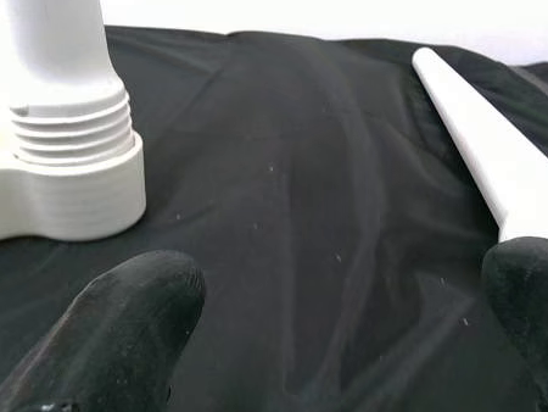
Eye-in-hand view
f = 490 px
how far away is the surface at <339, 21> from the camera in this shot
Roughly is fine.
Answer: 0.60 m
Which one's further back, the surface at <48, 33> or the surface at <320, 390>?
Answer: the surface at <48, 33>
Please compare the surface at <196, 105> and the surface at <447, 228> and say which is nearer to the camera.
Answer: the surface at <447, 228>
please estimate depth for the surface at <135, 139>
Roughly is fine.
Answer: 0.26 m
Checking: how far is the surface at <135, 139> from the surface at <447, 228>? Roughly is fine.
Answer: 0.18 m
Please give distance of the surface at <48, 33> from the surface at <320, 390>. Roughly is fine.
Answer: 0.18 m
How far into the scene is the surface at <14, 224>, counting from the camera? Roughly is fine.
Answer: 0.25 m
